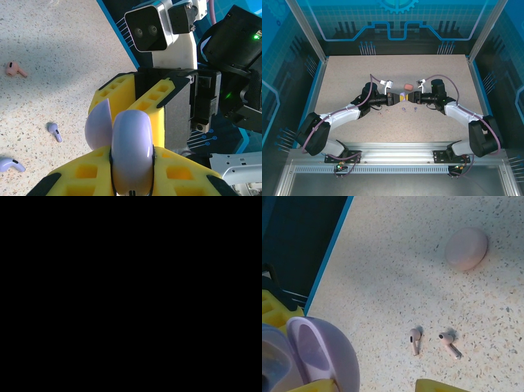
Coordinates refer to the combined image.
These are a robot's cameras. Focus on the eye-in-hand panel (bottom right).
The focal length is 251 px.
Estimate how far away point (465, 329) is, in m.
0.260
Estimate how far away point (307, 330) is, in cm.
9.1
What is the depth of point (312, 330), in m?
0.087
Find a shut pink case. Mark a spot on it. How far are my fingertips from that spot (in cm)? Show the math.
Where the fingertips would meet: pixel (375, 391), depth ≈ 9.3 cm
Shut pink case: pixel (466, 248), depth ≈ 26.5 cm
Ahead = object depth − fingertip depth = 26.5 − 9.3 = 17.2 cm
Right of the fingertips ≈ 10.0 cm
Down from the fingertips ≈ -8.8 cm
Distance = √(ahead² + right² + down²) = √(17.2² + 10.0² + (-8.8)²) = 21.8 cm
